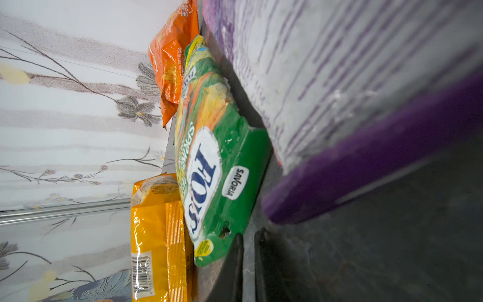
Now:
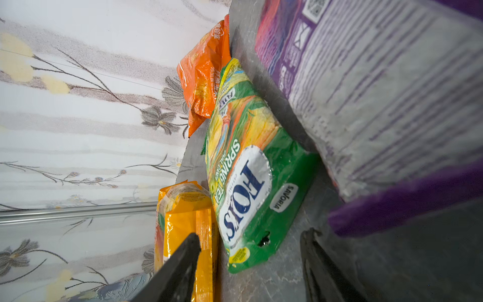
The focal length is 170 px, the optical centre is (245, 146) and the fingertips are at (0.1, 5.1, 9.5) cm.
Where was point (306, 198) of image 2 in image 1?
[264, 183]
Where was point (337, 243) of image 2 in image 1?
[292, 231]
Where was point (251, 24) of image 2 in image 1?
out of view
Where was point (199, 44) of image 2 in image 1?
[167, 24]
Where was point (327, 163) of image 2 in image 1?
[271, 139]
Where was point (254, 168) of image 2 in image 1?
[205, 152]
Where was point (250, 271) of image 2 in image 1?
[219, 263]
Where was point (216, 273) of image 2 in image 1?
[193, 266]
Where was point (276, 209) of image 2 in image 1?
[230, 197]
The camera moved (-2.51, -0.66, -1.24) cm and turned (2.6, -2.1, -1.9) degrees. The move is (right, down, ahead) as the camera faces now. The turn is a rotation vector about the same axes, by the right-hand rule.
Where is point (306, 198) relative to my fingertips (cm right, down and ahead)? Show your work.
In image 1: (264, 183)
Lens distortion: small
Corrected for the turn = (264, 183) rotated by (-2.6, 2.1, 1.9) degrees = (269, 192)
Disparity in x = 269 - 306 = -37 px
Pixels from centre = 269 - 245 = 24 px
Depth = (focal length · move right - pixels from centre · move ahead) / disparity = (170 · (-2.51) - 24 · (-1.24)) / (-37) = (-426.7 - (-29.76)) / (-37) = -396.94 / (-37) = 10.7 cm
Right of the camera ≈ 3.8 cm
Down from the camera ≈ 3.1 cm
From the fingertips = (right, down, depth) - fingertips = (3.8, 3.1, 10.7) - (0.1, 5.1, 9.5) = (3.7, -2.0, 1.2) cm
Between the fingers? no
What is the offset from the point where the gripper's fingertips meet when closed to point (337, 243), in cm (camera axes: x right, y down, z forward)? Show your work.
In image 1: (292, 231)
Lens distortion: small
Corrected for the turn = (292, 231) rotated by (-2.6, 2.1, 1.9) degrees = (297, 244)
Disparity in x = 297 - 337 = -40 px
Pixels from centre = 297 - 245 = 52 px
Depth = (focal length · move right - pixels from centre · move ahead) / disparity = (170 · (-2.51) - 52 · (-1.24)) / (-40) = (-426.7 - (-64.48)) / (-40) = -362.22 / (-40) = 9.1 cm
Right of the camera ≈ 4.9 cm
Down from the camera ≈ 4.8 cm
From the fingertips = (right, down, depth) - fingertips = (4.9, 4.8, 9.1) - (0.1, 5.1, 9.5) = (4.8, -0.3, -0.4) cm
Between the fingers? maybe
